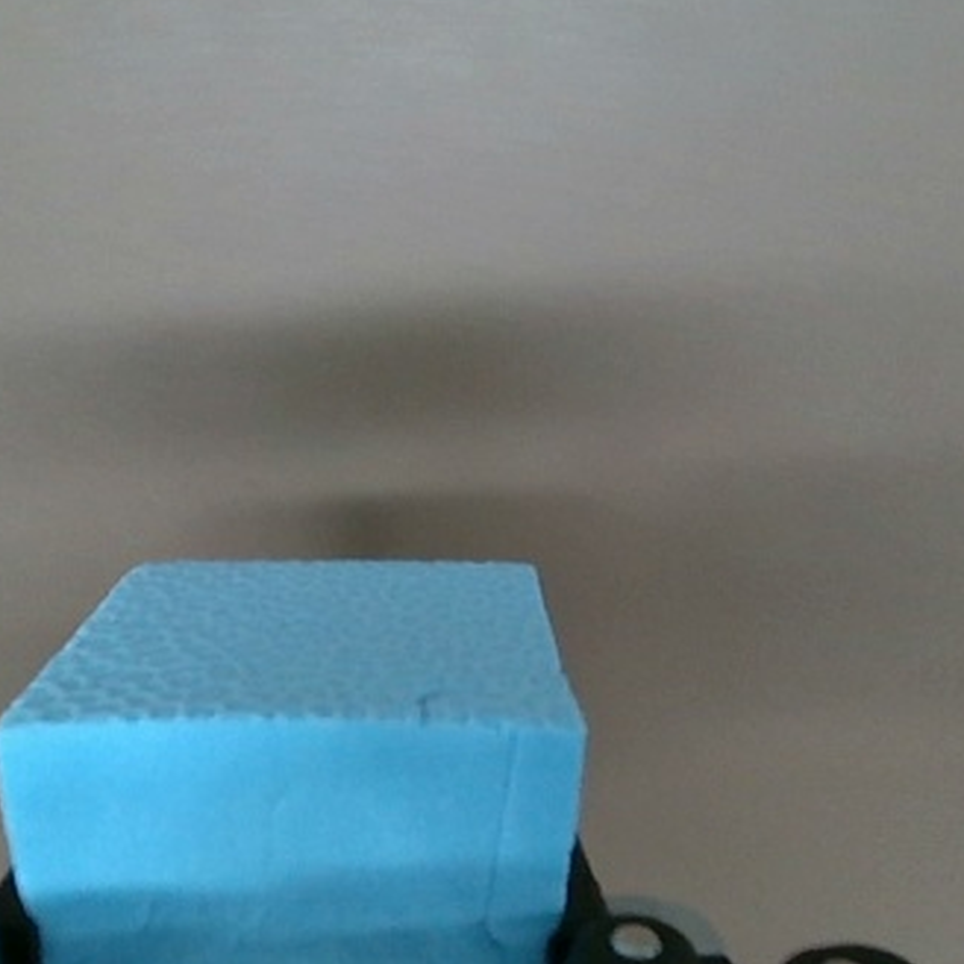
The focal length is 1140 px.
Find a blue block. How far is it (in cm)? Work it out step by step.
Location: (292, 783)
Edges: (7, 827), (574, 827)
Size in pixels = 574 - 7 = 567 px
Real size ≈ 6.0 cm
Distance from the camera = focal length * real size / size in pixels = 1140 * 6.0 / 567 = 12.1 cm
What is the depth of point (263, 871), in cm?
12.3
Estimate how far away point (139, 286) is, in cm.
25.0
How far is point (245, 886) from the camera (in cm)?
12.3
